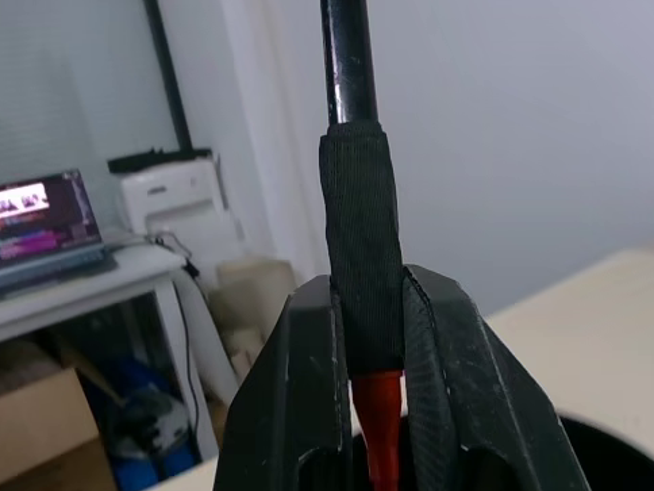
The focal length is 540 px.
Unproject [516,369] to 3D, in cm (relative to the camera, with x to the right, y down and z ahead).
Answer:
(2.4, 1.6, 6.9)

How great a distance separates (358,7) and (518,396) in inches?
2.99

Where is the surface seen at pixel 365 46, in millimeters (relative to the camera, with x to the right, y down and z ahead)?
(7, -38, 101)

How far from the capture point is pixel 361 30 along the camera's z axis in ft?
0.33

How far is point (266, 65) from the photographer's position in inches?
49.66

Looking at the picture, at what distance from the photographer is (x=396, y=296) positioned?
3.63 inches

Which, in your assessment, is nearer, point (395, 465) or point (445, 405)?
point (445, 405)

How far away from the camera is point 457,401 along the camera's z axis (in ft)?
0.21

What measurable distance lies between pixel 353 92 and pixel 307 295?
4.0 cm

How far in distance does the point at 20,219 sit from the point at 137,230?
28.5 centimetres

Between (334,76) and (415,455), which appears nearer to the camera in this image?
(415,455)

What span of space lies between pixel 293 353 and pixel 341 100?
0.168ft

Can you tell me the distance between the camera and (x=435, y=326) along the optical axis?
7.4cm

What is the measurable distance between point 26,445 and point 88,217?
0.48 meters

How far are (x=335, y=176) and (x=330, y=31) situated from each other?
29 millimetres

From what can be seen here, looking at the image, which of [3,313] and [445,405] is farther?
[3,313]

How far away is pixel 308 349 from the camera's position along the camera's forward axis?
0.07m

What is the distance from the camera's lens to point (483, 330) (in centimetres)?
7.4

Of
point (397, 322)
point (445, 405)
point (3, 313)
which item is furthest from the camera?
point (3, 313)

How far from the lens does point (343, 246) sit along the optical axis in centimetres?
9.4

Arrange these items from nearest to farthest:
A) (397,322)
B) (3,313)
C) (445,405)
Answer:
(445,405) → (397,322) → (3,313)

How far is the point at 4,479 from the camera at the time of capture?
0.92 m

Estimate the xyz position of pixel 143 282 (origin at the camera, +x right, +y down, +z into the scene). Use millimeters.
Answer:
(-343, 68, 995)
